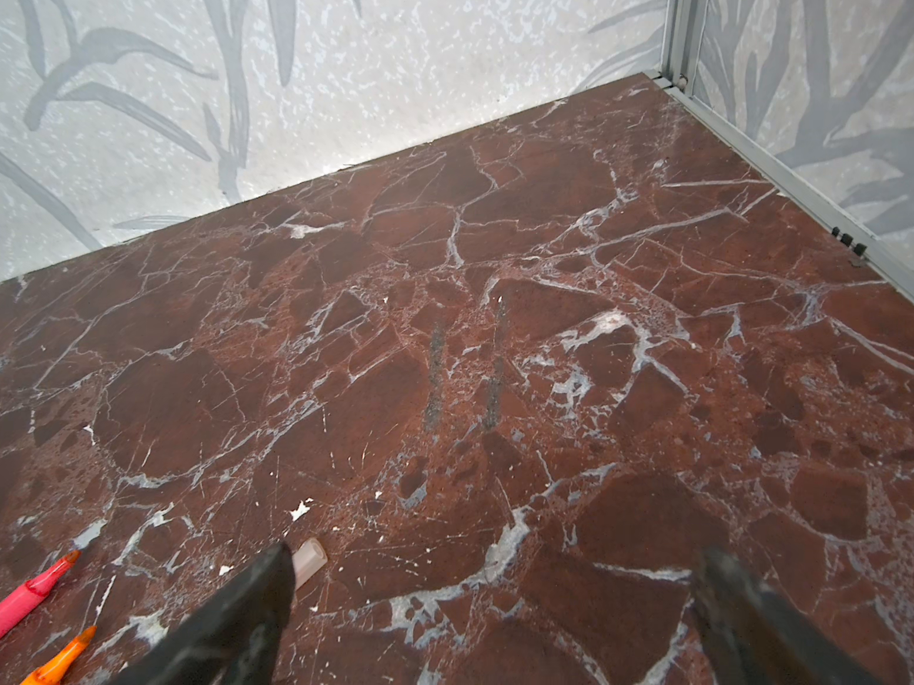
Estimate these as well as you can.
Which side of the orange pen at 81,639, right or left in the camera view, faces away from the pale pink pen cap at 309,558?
left
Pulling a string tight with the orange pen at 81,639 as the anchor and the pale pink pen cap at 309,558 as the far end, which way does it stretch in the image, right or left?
right
